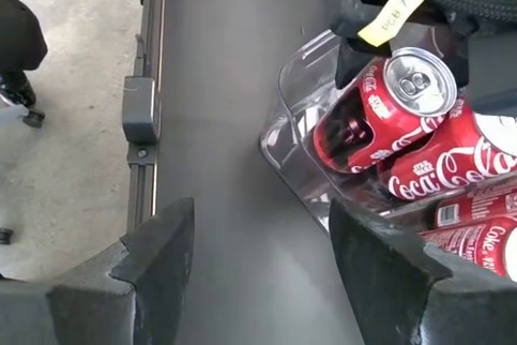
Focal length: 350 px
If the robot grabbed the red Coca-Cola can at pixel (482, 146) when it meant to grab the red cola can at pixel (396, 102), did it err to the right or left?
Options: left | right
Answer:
right
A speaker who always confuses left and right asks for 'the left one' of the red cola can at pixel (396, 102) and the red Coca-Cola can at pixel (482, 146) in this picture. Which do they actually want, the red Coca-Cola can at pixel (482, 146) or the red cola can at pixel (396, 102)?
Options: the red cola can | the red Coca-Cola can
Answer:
the red Coca-Cola can
